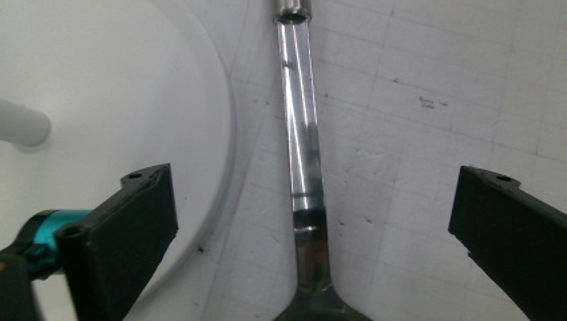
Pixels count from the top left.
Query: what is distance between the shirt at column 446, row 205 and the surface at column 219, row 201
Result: No shirt in view, so I can't say.
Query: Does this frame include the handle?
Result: Yes
